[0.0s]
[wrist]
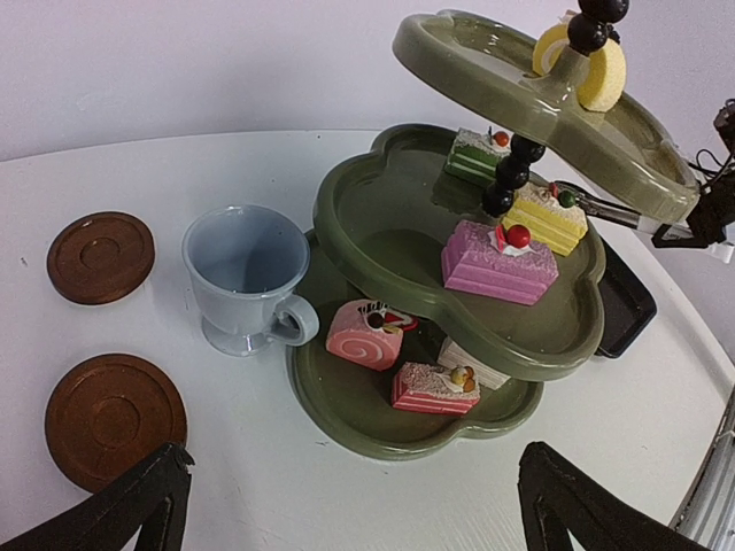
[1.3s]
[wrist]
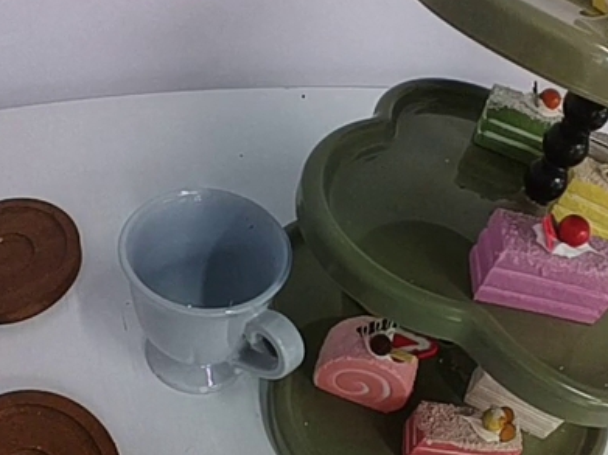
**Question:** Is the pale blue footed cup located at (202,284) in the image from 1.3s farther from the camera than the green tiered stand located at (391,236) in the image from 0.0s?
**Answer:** yes

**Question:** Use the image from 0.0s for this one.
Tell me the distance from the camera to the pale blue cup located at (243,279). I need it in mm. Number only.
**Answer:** 312

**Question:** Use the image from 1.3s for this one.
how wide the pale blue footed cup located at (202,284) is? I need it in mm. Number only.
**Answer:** 81

